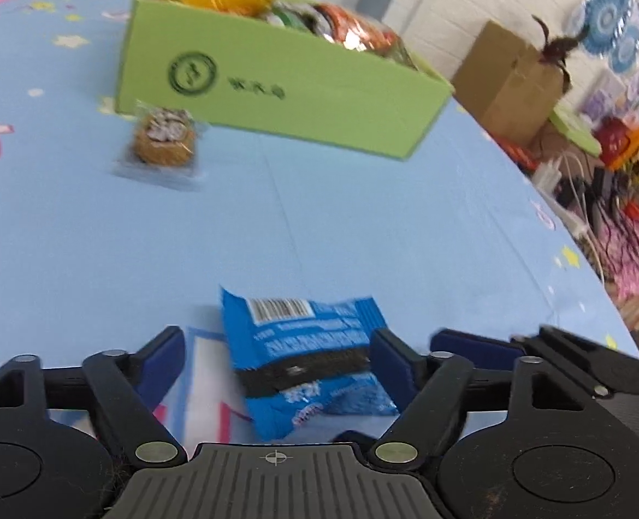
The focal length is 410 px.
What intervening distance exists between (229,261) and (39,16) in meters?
0.387

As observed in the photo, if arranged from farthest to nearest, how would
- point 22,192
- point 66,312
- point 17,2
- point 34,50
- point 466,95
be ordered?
point 466,95 > point 17,2 > point 34,50 > point 22,192 > point 66,312

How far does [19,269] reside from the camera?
15.8 centimetres

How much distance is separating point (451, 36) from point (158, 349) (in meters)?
1.029

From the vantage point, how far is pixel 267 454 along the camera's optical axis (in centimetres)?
6.2

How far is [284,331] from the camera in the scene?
0.586 feet

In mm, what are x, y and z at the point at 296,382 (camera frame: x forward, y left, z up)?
(163, 9, -51)

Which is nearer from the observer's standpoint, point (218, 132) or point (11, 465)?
point (11, 465)

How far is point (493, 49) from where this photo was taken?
85.4 cm

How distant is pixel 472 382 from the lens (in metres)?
0.093

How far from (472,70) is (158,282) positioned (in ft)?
3.280

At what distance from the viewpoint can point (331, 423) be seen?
18.6 cm

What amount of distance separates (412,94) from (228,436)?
0.309 meters

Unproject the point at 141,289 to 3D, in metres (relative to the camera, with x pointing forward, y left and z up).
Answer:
(0.186, 0.087, -0.015)

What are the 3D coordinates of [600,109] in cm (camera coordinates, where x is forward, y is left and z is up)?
(126.7, -114.7, 57.2)

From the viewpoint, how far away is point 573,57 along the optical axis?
3.375 feet

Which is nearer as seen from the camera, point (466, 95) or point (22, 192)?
point (22, 192)

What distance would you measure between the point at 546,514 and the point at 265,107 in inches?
12.33

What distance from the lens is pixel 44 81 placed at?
25.1cm

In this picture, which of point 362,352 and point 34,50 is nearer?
point 362,352

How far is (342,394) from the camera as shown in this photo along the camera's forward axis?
171 mm

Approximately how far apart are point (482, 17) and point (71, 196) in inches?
40.65

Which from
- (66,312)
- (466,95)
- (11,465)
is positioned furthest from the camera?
(466,95)
